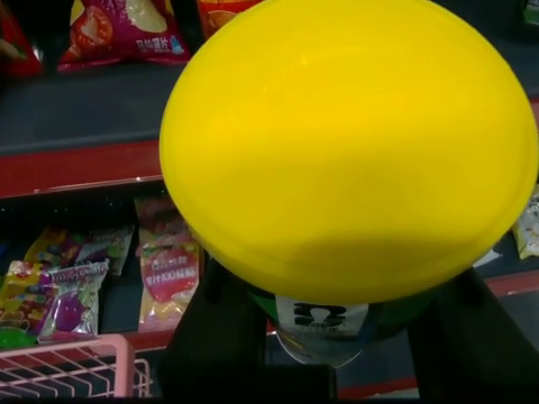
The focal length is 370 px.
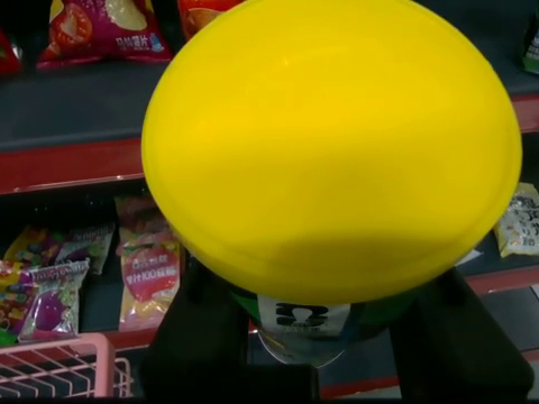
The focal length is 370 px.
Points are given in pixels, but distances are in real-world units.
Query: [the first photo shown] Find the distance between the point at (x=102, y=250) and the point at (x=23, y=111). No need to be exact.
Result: A straight line from the point at (x=102, y=250) to the point at (x=23, y=111) would be 16 inches long.
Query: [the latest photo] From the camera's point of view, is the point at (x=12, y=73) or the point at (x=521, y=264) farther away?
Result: Out of the point at (x=521, y=264) and the point at (x=12, y=73), the one further from the camera is the point at (x=521, y=264).
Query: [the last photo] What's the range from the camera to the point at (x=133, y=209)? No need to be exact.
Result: The distance between the lens and the point at (x=133, y=209) is 32 inches.
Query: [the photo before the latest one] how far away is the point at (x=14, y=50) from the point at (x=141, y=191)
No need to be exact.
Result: distance from the point at (x=141, y=191) to the point at (x=14, y=50) is roughly 15 inches
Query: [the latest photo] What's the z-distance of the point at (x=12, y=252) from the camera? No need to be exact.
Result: By my estimate, the point at (x=12, y=252) is 30 inches from the camera.
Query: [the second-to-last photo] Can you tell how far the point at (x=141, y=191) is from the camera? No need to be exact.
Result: The point at (x=141, y=191) has a depth from the camera of 32 inches.
